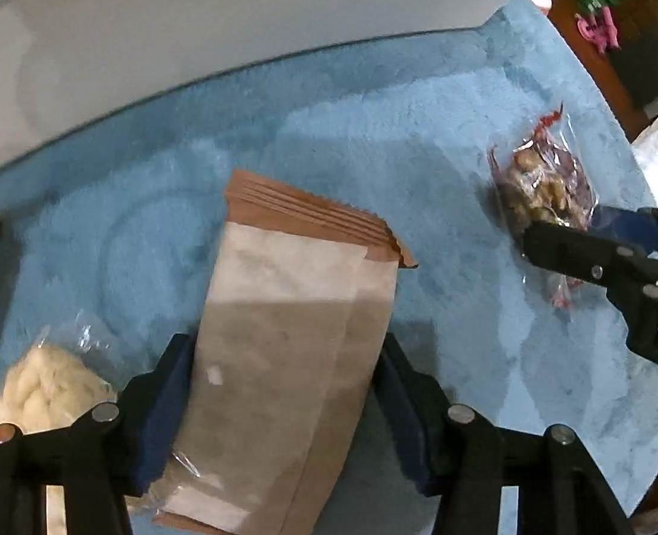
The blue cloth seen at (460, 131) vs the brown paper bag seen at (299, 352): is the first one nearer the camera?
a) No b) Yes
a)
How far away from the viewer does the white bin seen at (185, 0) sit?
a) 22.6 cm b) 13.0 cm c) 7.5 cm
c)
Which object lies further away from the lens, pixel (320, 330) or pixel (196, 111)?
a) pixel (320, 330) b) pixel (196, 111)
b)
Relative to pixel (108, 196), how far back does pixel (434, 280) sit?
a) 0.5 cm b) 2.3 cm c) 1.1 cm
b)
